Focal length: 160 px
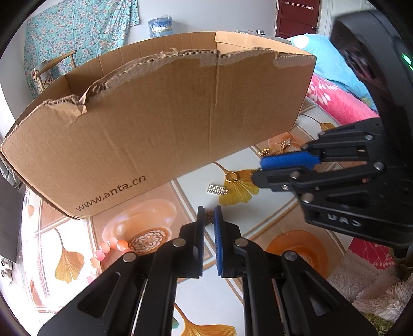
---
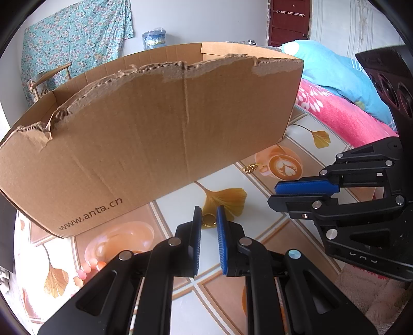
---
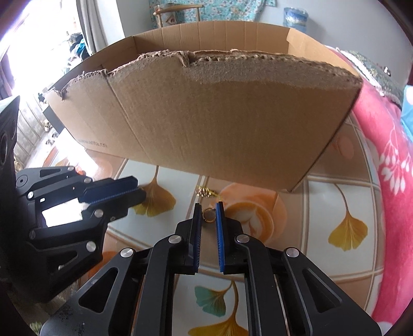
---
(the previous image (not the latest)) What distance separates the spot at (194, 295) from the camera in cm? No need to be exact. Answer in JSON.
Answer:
{"estimate_cm": 9}
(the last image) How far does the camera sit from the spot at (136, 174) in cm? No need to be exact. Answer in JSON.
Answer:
{"estimate_cm": 15}
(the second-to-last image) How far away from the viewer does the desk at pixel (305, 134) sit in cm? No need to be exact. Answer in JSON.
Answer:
{"estimate_cm": 20}
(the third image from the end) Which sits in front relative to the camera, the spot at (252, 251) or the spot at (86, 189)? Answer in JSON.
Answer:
{"estimate": "spot at (252, 251)"}
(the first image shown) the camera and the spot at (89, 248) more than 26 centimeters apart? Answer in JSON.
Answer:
{"estimate": false}
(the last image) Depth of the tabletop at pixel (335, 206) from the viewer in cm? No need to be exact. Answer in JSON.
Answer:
{"estimate_cm": 11}
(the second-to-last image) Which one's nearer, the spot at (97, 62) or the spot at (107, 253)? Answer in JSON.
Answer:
{"estimate": "spot at (107, 253)"}
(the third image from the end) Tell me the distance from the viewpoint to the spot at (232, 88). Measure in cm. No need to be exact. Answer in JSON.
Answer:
{"estimate_cm": 10}
